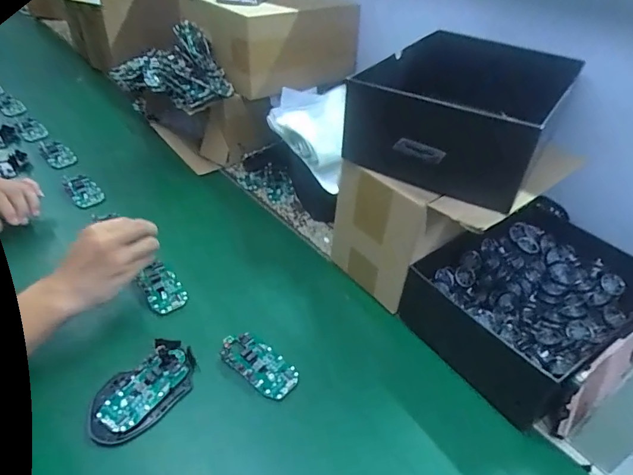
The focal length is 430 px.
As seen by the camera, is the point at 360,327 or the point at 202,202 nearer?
the point at 360,327

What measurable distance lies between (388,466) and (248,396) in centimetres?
16.9

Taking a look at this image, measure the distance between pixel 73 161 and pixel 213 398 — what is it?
51.0 cm

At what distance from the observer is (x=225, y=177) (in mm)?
741

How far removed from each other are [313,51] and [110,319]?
516mm

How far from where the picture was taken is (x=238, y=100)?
69.4 centimetres

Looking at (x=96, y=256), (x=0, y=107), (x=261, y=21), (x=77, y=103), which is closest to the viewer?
(x=96, y=256)

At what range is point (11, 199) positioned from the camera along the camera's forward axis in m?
0.58

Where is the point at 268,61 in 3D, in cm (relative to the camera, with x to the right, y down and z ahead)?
(-8.0, -29.2, 71.8)

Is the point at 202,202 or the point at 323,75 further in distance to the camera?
the point at 323,75

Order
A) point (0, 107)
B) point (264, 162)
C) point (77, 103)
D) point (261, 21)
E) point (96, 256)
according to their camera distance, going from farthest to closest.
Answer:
point (77, 103)
point (0, 107)
point (264, 162)
point (261, 21)
point (96, 256)

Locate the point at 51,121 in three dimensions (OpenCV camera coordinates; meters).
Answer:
(-0.644, -0.282, 1.050)

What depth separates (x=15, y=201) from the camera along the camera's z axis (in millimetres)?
589

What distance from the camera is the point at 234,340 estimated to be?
49.3 centimetres

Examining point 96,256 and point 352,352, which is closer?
point 96,256

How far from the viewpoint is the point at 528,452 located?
0.43 metres

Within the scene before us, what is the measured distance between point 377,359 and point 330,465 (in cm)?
12.6

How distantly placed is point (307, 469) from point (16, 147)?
74.0 centimetres

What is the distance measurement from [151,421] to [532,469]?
38.0cm

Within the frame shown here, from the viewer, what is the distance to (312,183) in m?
0.73

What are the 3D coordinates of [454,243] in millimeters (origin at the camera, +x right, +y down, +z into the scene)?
(167, 8, 524)

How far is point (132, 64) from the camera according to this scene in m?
0.73

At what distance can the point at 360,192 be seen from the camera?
0.48 metres
